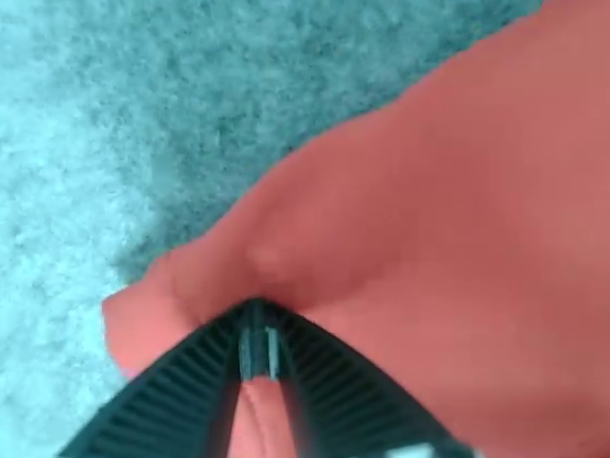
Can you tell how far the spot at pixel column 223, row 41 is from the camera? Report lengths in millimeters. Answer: about 118 mm
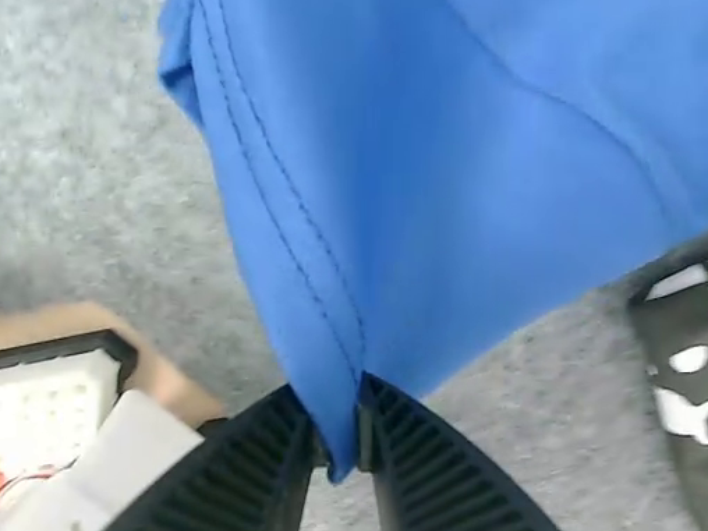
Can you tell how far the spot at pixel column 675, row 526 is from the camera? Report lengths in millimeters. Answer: about 250 mm
